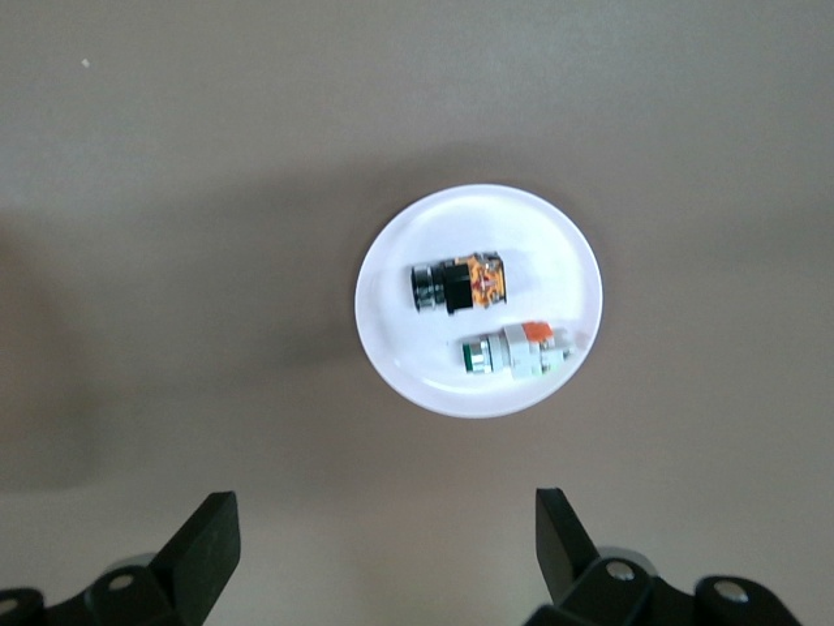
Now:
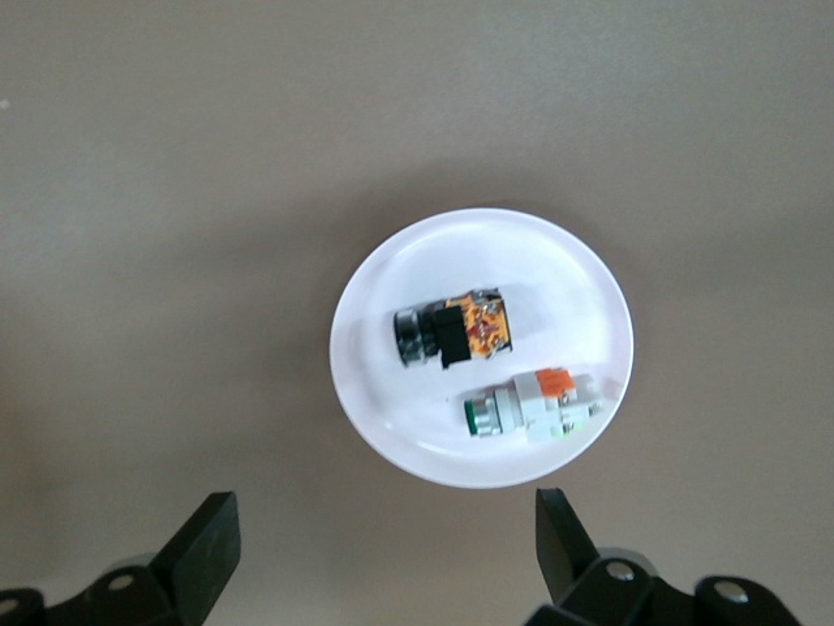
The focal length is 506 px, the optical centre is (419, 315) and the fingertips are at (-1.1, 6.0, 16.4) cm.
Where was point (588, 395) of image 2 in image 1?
[563, 343]
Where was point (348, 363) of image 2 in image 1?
[369, 306]
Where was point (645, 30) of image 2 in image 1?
[633, 50]
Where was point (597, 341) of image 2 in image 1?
[573, 301]
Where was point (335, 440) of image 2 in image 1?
[350, 373]
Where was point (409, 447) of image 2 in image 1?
[414, 381]
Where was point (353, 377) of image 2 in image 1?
[372, 319]
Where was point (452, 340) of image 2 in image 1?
[458, 292]
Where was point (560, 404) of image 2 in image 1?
[541, 349]
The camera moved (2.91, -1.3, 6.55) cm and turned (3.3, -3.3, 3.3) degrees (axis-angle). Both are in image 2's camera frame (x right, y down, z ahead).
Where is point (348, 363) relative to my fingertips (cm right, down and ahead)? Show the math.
In image 1: (369, 306)
Lens distortion: small
Corrected for the turn = (369, 306) rotated by (-3.3, 3.3, -3.3) degrees = (399, 337)
Shift in x = 399 - 348 = 51 px
Pixels from centre = 399 - 419 = -20 px
Depth = (focal length * move right - pixels from centre * move ahead) / shift = (506 * 2.91 - (-20) * 6.55) / 51 = (1472.46 - (-131)) / 51 = 1603.46 / 51 = 31.4 cm
Right of the camera = (x - centre x) * depth / focal length = (348 - 419) * 31.4 / 506 = -4.4 cm
Down from the camera = (y - centre y) * depth / focal length = (363 - 315) * 31.4 / 506 = 3.0 cm
Offset = (right, down, depth) - fingertips = (-4.4, 3.0, 31.4) - (-1.1, 6.0, 16.4) = (-3.3, -3.0, 15.0) cm
Is that point where the fingertips would close? no
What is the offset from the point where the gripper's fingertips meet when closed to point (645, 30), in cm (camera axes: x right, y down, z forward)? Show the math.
In image 1: (633, 50)
Lens distortion: small
Corrected for the turn = (633, 50) rotated by (-3.3, 3.3, -3.3) degrees = (647, 67)
Shift in y = 67 - 30 = 37 px
Pixels from centre = 67 - 315 = -248 px
Depth = (focal length * move down - pixels from centre * move ahead) / shift = (506 * (-1.3) - (-248) * 6.55) / 37 = (-657.8 - (-1624.4)) / 37 = 966.6 / 37 = 26.1 cm
Right of the camera ~ 11.8 cm
Down from the camera ~ -14.9 cm
Offset = (right, down, depth) - fingertips = (11.8, -14.9, 26.1) - (-1.1, 6.0, 16.4) = (12.9, -20.9, 9.7) cm
Is that point where the fingertips would close? no
